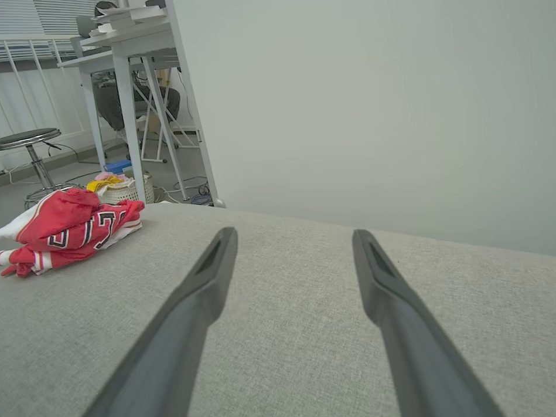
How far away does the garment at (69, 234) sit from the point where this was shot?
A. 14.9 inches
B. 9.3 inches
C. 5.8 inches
A. 14.9 inches
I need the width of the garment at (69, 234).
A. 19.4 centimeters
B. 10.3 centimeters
B. 10.3 centimeters
